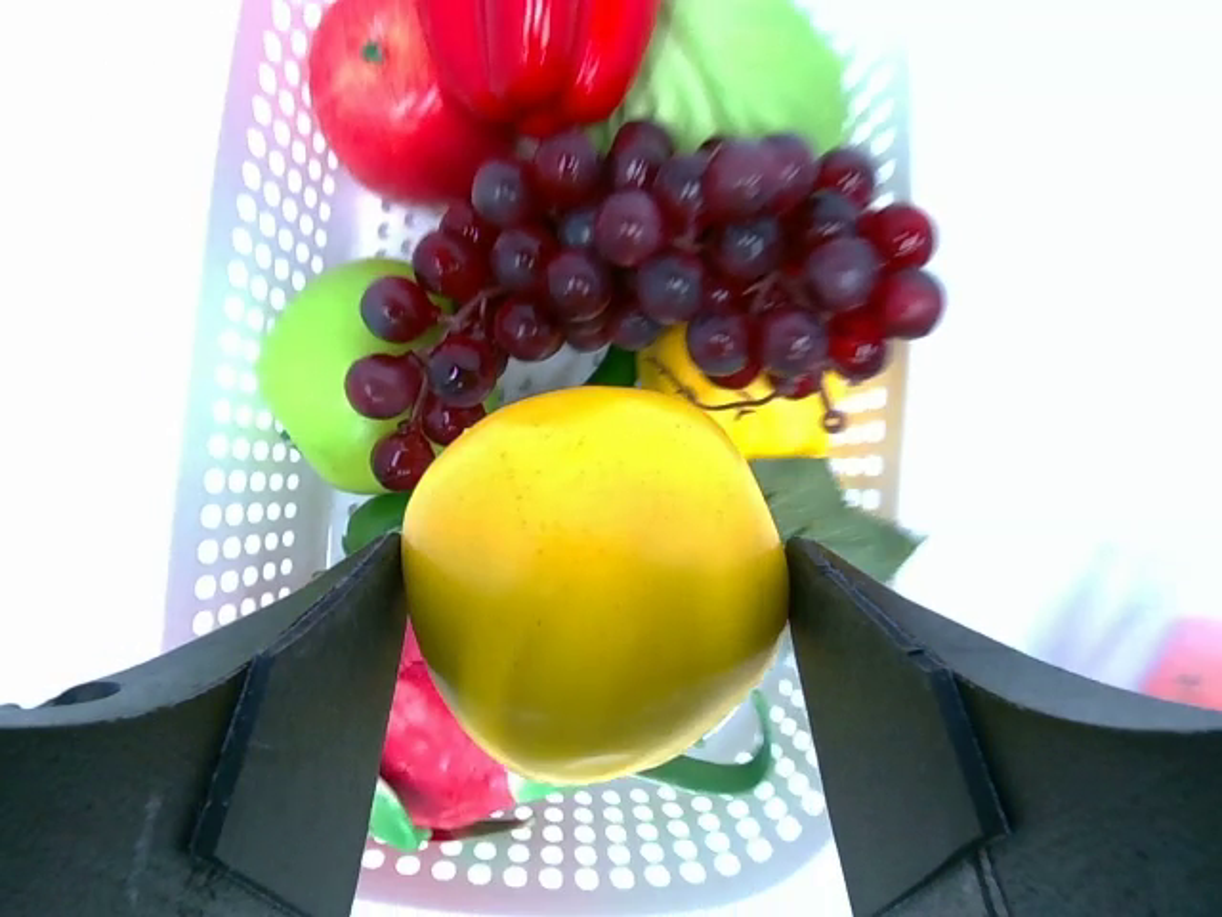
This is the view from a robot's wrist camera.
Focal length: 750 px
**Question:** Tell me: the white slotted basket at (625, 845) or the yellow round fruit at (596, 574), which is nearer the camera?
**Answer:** the yellow round fruit

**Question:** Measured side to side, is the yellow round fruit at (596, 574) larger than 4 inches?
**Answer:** no

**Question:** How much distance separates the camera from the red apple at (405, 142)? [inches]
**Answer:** 10.2 inches

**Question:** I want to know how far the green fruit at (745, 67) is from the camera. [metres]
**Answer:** 0.244 metres

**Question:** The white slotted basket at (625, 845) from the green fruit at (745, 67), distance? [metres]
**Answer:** 0.265 metres

